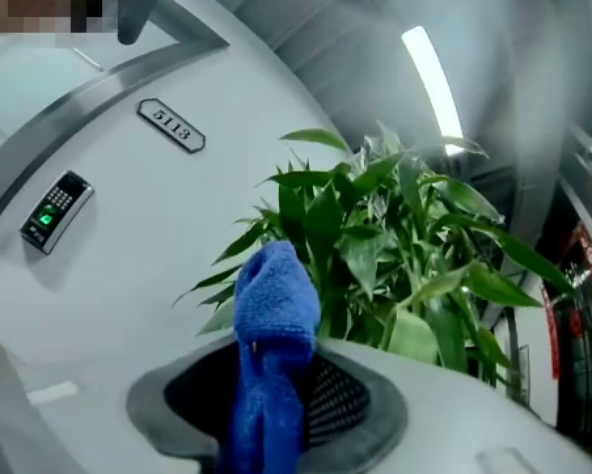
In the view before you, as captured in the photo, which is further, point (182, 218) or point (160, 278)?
point (182, 218)

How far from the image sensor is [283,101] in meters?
1.182

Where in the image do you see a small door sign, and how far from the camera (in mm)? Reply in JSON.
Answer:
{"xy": [172, 126], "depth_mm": 537}

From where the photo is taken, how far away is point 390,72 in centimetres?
139.7

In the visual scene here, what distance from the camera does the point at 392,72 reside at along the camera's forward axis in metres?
1.393

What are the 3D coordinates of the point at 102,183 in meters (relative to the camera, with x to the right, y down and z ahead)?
(-0.483, -0.136, 0.354)

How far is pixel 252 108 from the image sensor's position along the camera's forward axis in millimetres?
895

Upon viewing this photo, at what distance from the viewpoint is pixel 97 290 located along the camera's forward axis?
0.303 m

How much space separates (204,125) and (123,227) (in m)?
0.494

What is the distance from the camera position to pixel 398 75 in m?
1.398

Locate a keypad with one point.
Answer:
(55, 212)

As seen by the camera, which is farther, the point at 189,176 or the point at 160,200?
the point at 189,176

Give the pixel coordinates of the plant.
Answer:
(401,257)

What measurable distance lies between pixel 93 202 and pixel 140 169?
0.161 m

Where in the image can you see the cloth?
(273, 348)

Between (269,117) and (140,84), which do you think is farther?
(269,117)

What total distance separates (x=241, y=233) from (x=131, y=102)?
0.590 meters

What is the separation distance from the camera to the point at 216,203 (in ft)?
1.993

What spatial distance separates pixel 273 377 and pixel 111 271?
486 millimetres

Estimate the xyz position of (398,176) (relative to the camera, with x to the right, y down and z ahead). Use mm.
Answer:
(173, -100, 309)

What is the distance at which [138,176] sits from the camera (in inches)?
16.95
